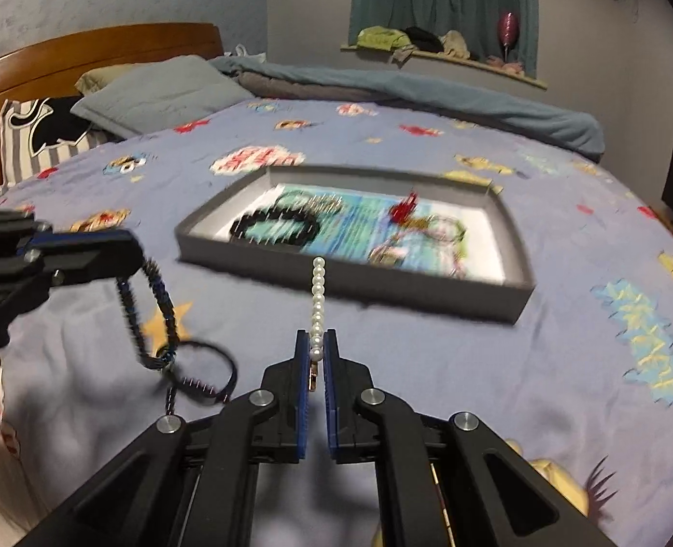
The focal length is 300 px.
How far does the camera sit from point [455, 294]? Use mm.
Roughly 188 millimeters from the viewpoint.

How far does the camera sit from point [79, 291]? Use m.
0.200 meters from the camera.

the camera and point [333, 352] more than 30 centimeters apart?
no

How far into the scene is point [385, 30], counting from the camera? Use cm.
Estimated at 170.9 centimeters.

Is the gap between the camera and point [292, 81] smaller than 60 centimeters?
no

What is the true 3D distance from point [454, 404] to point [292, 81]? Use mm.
About 1337 millimeters apart.

